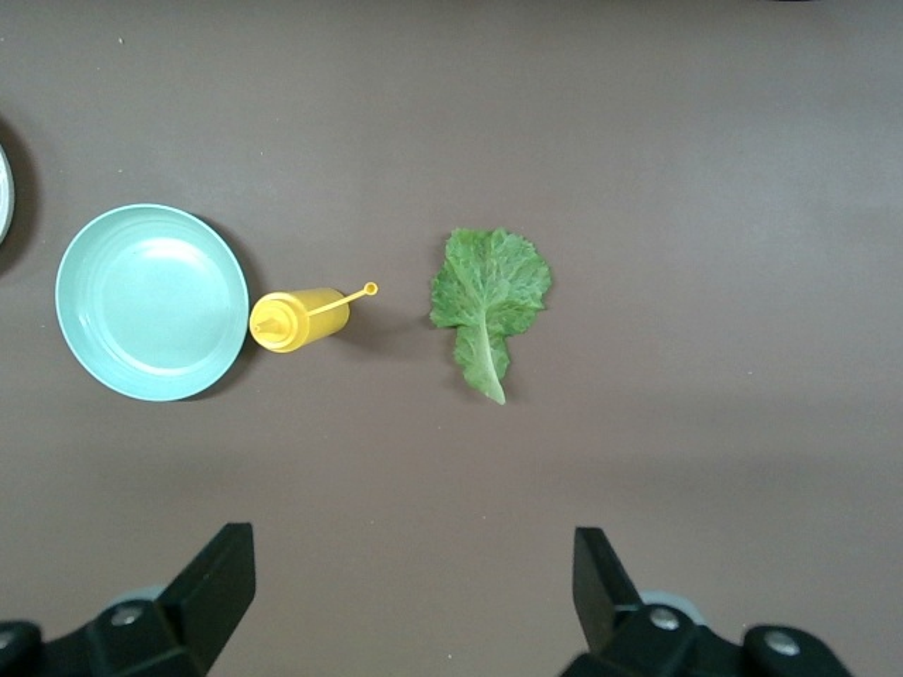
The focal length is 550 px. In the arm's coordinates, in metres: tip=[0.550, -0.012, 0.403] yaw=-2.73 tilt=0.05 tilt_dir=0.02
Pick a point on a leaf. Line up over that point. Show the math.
Leaf: pixel (494, 278)
Going straight down, the gripper lands at: (457, 363)
Gap right in the picture ≈ 0.036 m
Gap up in the picture ≈ 0.083 m
Picture right, in the arm's axes = (cos(yaw), sin(yaw)) = (cos(-2.73), sin(-2.73)) = (-0.916, -0.400)
Picture up, in the arm's axes = (-sin(yaw), cos(yaw)) = (0.400, -0.916)
Move = gap right × picture right + gap up × picture up = 0.036 × (-0.916, -0.400) + 0.083 × (0.400, -0.916) = (0.000, -0.090) m
Target = tip + move = (0.550, -0.012) + (0.000, -0.090) = (0.550, -0.102) m
Distance to move = √(0.000² + (-0.090)²) = 0.090 m
Already lined up (within 0.02 m)? 0.090 ≥ 0.02, so no
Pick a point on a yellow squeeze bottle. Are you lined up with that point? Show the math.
Yellow squeeze bottle: pixel (289, 320)
Going straight down, the gripper lands at: (457, 363)
Gap right in the picture ≈ -0.123 m
Gap up in the picture ≈ 0.050 m
Picture right, in the arm's axes = (cos(yaw), sin(yaw)) = (cos(-2.73), sin(-2.73)) = (-0.916, -0.400)
Picture up, in the arm's axes = (-sin(yaw), cos(yaw)) = (0.400, -0.916)
Move = gap right × picture right + gap up × picture up = -0.123 × (-0.916, -0.400) + 0.050 × (0.400, -0.916) = (0.133, 0.003) m
Target = tip + move = (0.550, -0.012) + (0.133, 0.003) = (0.683, -0.009) m
Distance to move = √(0.133² + 0.003²) = 0.133 m
Lined up (within 0.02 m)? 0.133 ≥ 0.02, so no
